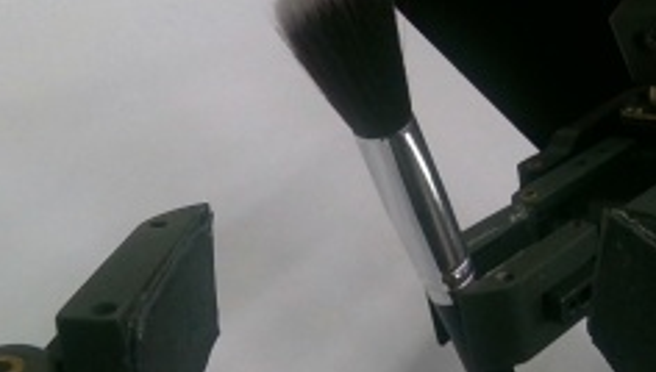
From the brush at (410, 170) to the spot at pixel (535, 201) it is 0.072 m.
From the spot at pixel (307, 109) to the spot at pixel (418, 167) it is 0.233 m.
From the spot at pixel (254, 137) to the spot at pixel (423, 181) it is 0.194 m.
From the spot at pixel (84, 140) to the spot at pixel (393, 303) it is 0.155 m.
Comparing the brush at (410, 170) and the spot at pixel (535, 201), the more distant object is the spot at pixel (535, 201).
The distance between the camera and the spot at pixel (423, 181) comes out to 0.127 m.
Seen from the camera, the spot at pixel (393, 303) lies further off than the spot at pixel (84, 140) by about 0.038 m.
